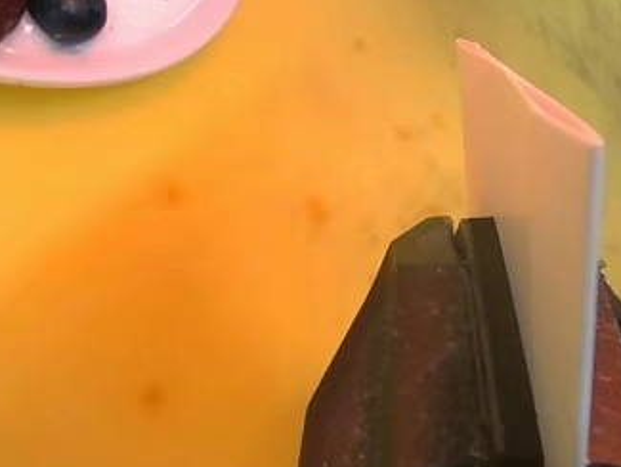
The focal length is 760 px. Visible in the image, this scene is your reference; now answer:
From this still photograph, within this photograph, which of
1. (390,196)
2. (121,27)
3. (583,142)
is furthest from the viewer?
(390,196)

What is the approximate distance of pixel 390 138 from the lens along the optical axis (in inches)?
6.96

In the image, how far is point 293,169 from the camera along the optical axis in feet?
0.501

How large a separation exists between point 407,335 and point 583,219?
0.020m

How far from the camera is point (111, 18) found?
130mm

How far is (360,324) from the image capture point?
74 millimetres

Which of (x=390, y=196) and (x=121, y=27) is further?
(x=390, y=196)

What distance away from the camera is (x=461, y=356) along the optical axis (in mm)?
64

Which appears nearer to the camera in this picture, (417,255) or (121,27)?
(417,255)

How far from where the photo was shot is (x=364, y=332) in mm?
72

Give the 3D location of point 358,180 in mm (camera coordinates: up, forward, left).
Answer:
(11, 164, -11)

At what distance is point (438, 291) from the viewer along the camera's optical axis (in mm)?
71

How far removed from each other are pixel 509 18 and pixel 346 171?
0.404ft

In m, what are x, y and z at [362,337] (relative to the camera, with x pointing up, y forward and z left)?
(-0.010, 0.071, -0.005)

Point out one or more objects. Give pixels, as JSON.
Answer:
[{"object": "mat", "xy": [537, 201]}]

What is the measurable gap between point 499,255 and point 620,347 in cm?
1.5

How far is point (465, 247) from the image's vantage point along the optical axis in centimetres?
7.8
